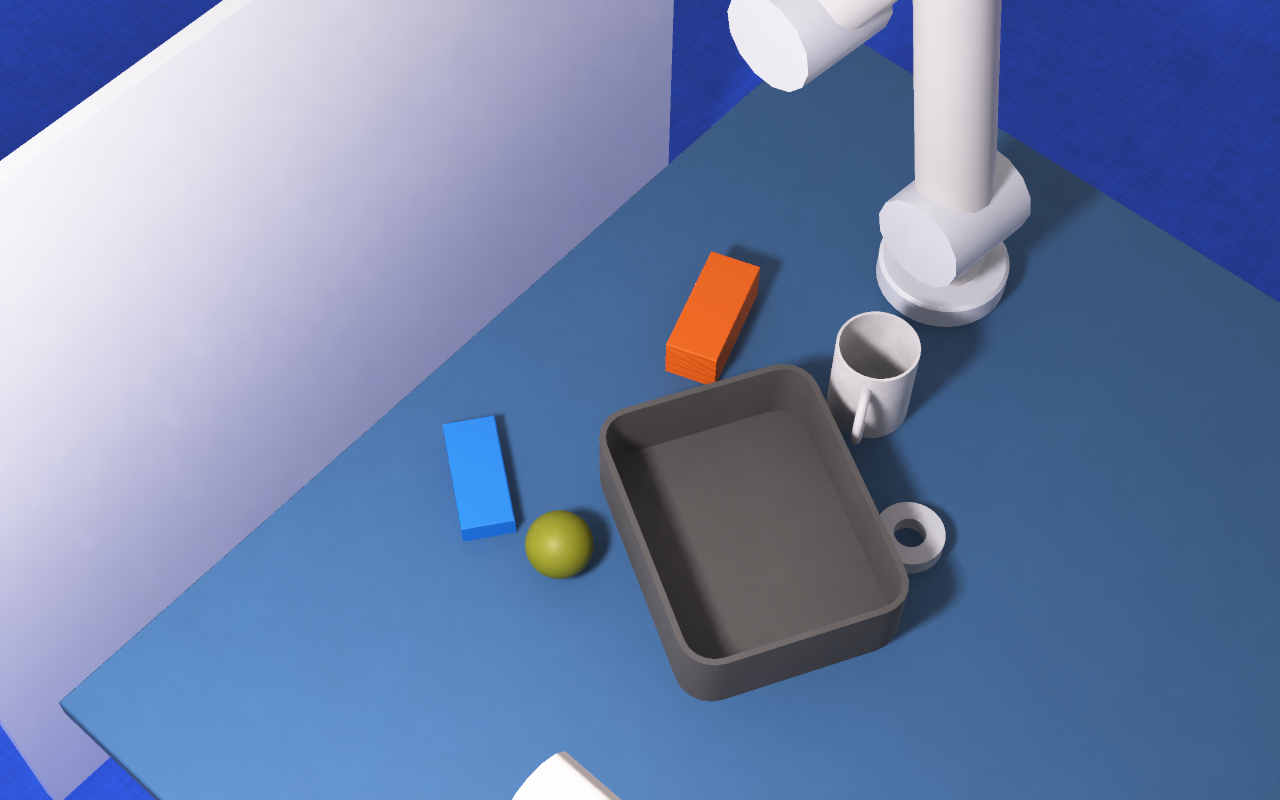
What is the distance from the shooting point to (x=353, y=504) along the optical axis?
6.263 ft

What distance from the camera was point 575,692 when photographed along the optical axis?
180.1 centimetres

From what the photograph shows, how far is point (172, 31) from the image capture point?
317.5cm

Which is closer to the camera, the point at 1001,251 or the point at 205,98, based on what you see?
the point at 205,98

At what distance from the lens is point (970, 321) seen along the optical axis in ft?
6.654

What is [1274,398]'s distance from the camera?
6.518 feet

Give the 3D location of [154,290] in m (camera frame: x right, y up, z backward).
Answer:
(-0.501, 0.113, -1.968)

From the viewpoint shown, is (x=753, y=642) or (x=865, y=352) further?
(x=865, y=352)

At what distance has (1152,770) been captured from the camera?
1.763 meters

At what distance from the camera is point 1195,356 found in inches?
79.32

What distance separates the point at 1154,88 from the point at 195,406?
173.7 cm

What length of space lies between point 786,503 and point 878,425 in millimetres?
126

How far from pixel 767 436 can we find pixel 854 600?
0.664 ft

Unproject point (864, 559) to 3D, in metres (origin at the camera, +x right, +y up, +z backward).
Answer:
(0.221, -0.157, -1.877)

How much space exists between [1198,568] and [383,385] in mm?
1081

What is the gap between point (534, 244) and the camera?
2.577 m
